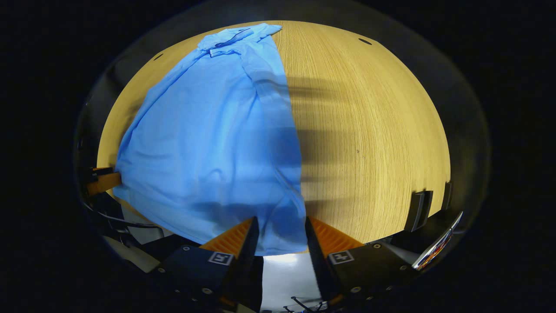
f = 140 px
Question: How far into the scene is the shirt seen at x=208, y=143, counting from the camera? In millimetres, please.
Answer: 142mm

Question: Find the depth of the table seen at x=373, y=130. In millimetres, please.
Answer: 150mm

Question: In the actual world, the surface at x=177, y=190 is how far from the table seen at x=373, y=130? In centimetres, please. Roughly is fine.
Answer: 26cm

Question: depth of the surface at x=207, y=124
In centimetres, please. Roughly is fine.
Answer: 15cm

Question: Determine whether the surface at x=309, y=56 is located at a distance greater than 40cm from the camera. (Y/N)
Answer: N

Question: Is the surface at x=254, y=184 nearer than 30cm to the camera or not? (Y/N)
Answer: Y

